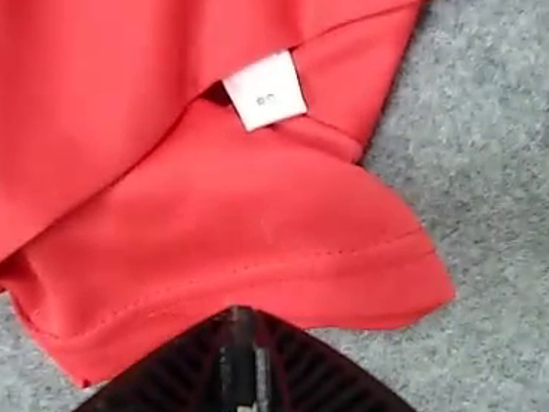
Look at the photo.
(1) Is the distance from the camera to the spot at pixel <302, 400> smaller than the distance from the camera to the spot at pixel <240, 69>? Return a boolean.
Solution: True
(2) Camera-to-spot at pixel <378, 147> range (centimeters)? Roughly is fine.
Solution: 17
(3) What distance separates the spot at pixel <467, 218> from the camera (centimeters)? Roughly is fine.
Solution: 17
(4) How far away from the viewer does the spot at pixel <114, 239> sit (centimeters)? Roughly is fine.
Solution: 15
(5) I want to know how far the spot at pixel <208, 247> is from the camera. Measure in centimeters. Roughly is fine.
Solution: 15
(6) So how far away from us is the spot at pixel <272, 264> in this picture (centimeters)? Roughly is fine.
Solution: 16
